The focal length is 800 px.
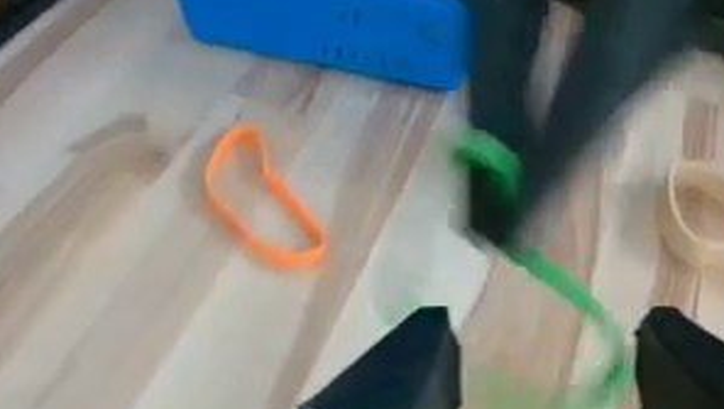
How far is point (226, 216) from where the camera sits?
0.322m

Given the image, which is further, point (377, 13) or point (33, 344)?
point (377, 13)

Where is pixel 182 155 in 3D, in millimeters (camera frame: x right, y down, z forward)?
(-72, -20, 343)

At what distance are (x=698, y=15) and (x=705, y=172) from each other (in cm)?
23.1

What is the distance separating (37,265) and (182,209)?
54 millimetres

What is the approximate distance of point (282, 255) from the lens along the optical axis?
310 millimetres

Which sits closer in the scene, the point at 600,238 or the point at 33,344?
the point at 33,344

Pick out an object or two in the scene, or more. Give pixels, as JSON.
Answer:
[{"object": "green rubber band", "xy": [534, 277]}]

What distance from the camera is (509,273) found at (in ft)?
1.032

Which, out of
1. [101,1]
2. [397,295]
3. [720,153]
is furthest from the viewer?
[101,1]

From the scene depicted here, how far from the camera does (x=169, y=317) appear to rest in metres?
0.290

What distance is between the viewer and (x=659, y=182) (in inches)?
14.06

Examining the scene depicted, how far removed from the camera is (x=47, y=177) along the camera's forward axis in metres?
0.328

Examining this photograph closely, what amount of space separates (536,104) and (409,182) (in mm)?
208

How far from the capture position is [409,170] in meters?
0.348

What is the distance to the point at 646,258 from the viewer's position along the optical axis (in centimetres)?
32.5

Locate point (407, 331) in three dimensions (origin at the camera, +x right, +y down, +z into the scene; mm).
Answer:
(6, 15, 95)

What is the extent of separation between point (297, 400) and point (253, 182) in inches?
3.97
